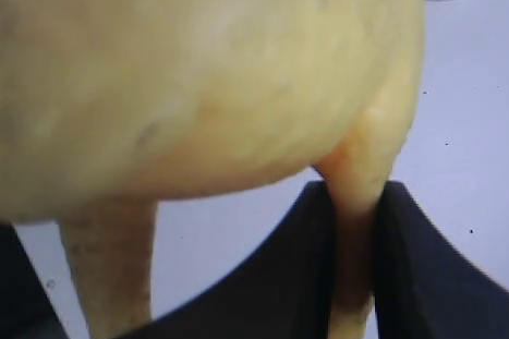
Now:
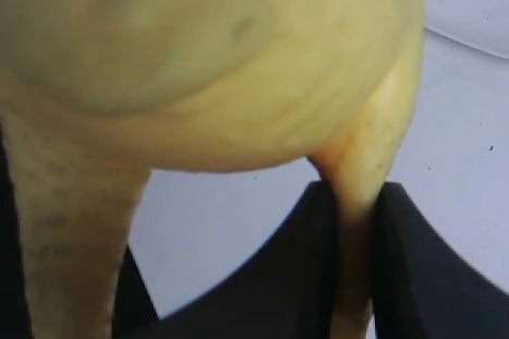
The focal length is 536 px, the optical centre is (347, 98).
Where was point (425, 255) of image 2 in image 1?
on the gripper
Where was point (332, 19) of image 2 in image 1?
moved
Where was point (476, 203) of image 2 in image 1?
hidden
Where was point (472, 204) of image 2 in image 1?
hidden
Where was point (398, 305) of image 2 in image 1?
on the gripper
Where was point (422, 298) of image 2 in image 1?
on the gripper
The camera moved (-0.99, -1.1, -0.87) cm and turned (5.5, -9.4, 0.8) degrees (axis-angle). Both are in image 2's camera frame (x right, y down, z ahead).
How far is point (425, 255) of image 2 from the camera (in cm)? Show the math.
Same point in image 1: it moves with the camera, so can't triangulate
Estimated depth ≈ 8.4 cm
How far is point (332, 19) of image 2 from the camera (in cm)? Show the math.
Same point in image 1: it moved, so can't triangulate
Estimated depth ≈ 7.9 cm
